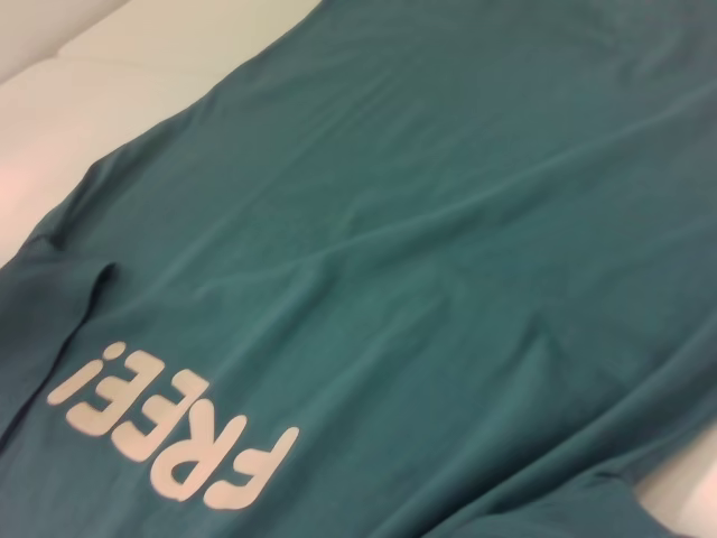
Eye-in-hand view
The surface at <36, 308> is how far from the camera?
Answer:
roughly 46.2 centimetres
Depth to the surface at <326, 462>, please.
Answer:
roughly 31.1 centimetres
How far does the surface at <487, 433> lie from the point of view of this shot?
Answer:
roughly 29.5 centimetres
